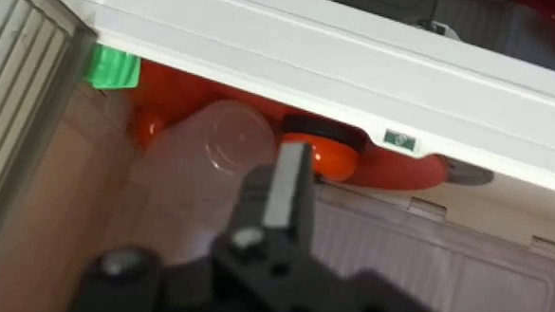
<question>Tell me which of the spot at pixel (300, 168) and the spot at pixel (490, 209) is more distant from the lens.</question>
<answer>spot at pixel (490, 209)</answer>
<question>What is the depth value of the spot at pixel (360, 11) (cm)? Number only.</question>
<answer>40.5</answer>
<question>From the camera's point of view, which is nearer: the spot at pixel (63, 203) or the spot at pixel (507, 58)?</question>
<answer>spot at pixel (507, 58)</answer>
<question>Which lies at the greater depth: the spot at pixel (344, 306) or the spot at pixel (473, 24)?</question>
<answer>spot at pixel (473, 24)</answer>
